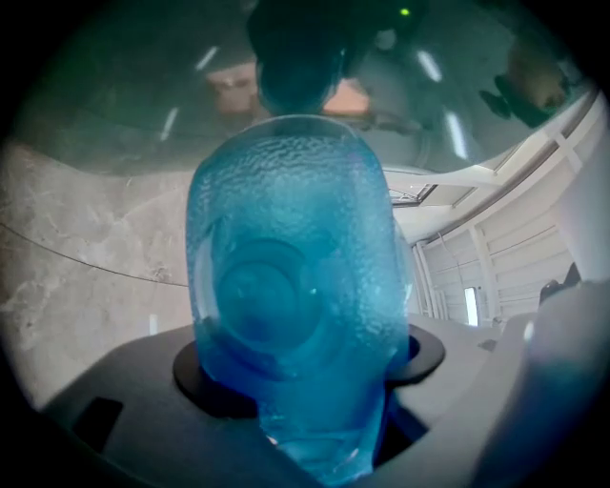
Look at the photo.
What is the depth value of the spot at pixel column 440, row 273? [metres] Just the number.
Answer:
2.135
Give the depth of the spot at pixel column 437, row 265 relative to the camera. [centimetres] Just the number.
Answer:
220.1
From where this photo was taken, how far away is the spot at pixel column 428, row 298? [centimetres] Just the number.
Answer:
226.4
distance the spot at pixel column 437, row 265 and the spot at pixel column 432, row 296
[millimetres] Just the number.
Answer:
667
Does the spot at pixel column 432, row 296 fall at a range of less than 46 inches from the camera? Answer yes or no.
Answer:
no
